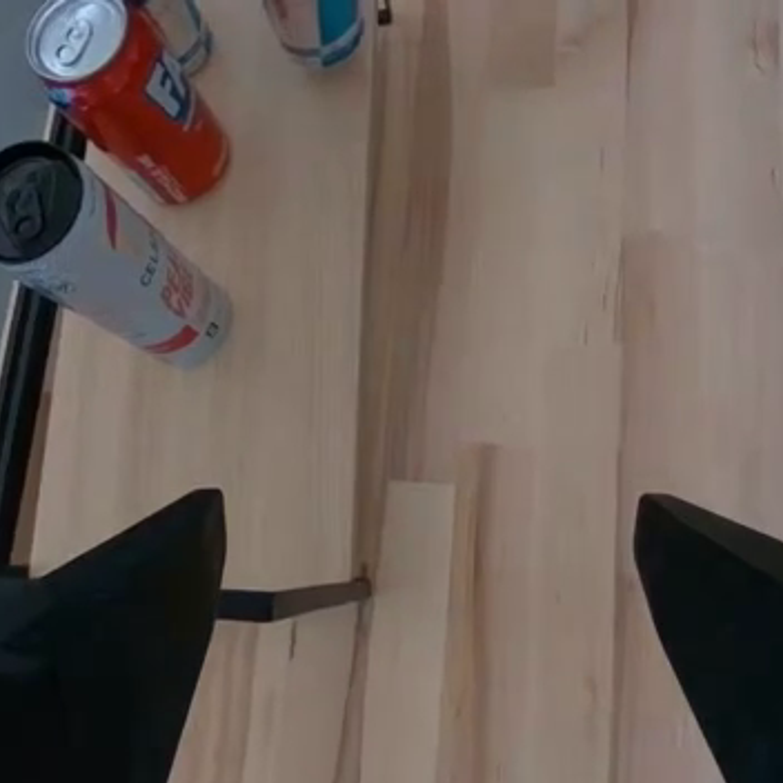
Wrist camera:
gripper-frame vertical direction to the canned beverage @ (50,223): up
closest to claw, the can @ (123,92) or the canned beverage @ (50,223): canned beverage
